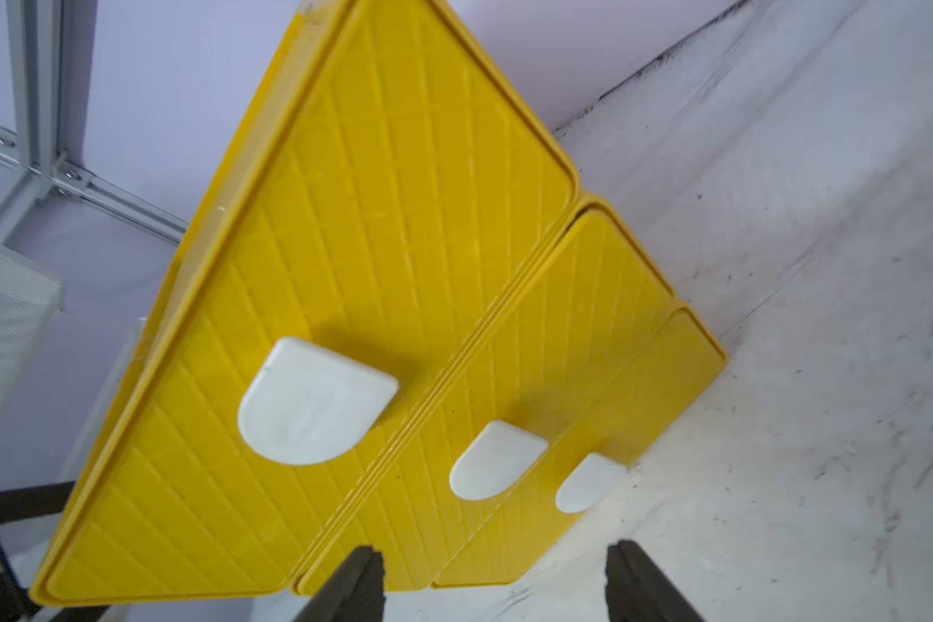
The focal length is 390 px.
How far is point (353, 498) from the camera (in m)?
0.147
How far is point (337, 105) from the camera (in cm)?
8.3
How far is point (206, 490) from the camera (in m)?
0.119
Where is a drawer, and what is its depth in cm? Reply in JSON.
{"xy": [394, 190], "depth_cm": 9.7}
